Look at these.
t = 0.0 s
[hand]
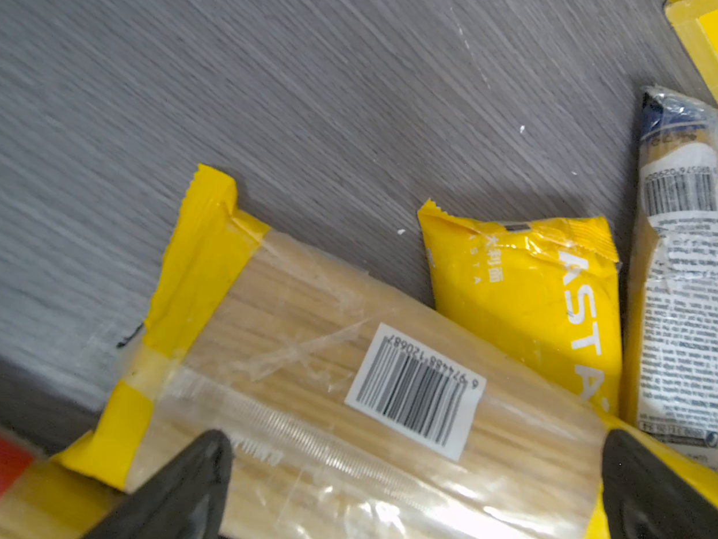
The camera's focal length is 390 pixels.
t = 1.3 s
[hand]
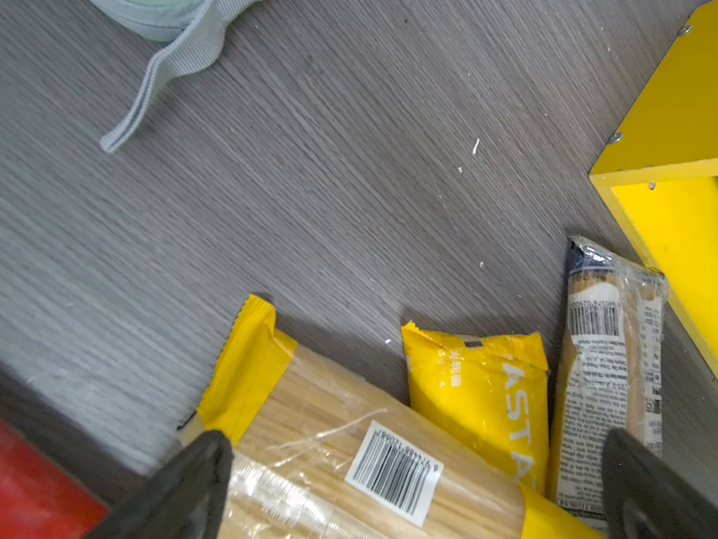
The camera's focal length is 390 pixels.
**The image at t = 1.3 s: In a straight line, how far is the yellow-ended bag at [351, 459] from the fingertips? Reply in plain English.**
Distance from the fingertips to the yellow-ended bag at [351, 459]: 9 centimetres.

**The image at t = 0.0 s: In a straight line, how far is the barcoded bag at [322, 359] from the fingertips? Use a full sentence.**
Distance from the claw tips to the barcoded bag at [322, 359] is estimated at 4 centimetres.

